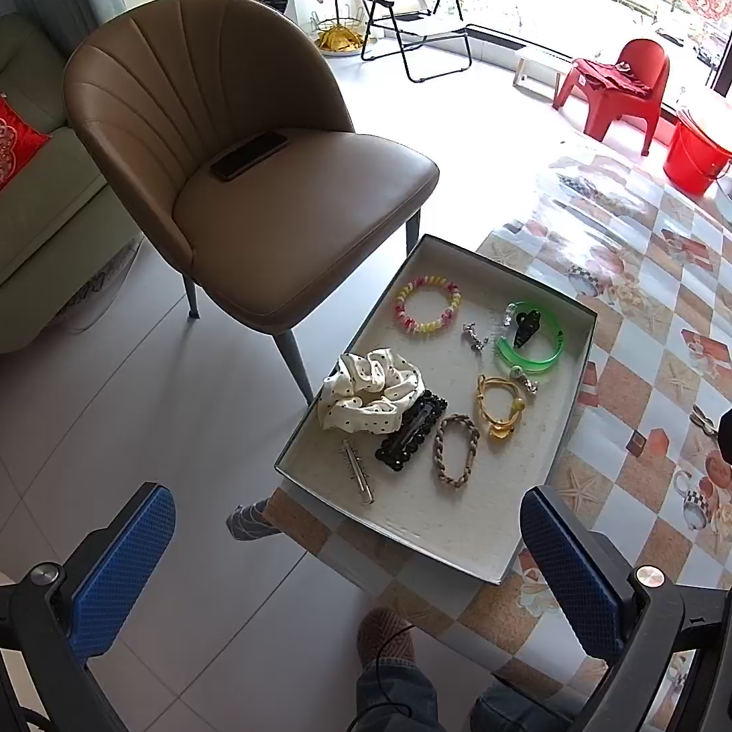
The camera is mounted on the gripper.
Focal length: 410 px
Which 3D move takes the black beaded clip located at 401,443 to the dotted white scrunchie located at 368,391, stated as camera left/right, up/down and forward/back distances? left by 2.9 cm, then up by 4.4 cm, then forward by 1.1 cm
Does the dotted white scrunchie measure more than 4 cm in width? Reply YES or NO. YES
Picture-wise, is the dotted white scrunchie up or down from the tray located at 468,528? up
